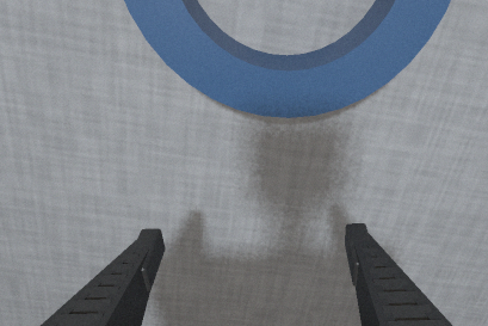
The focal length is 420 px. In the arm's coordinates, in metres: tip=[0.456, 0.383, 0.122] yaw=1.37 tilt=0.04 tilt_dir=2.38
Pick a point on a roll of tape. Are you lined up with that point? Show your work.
Roll of tape: pixel (298, 75)
Spot straight below the gripper: (259, 142)
Error right in the image ≈ 0.016 m
Error up in the image ≈ 0.036 m
Image right, in the arm's axes = (cos(yaw), sin(yaw)) = (cos(1.37), sin(1.37)) = (0.199, 0.980)
Image up, in the arm's axes = (-sin(yaw), cos(yaw)) = (-0.980, 0.199)
Move = error right · image right + error up · image up = 0.016 · (0.199, 0.980) + 0.036 · (-0.980, 0.199) = (-0.032, 0.023) m
Goal = tip + move = (0.456, 0.383) + (-0.032, 0.023) = (0.424, 0.406) m
Length of the move = √((-0.032)² + 0.023²) = 0.039 m
Lined up (within 0.02 m)? 0.039 ≥ 0.02, so no
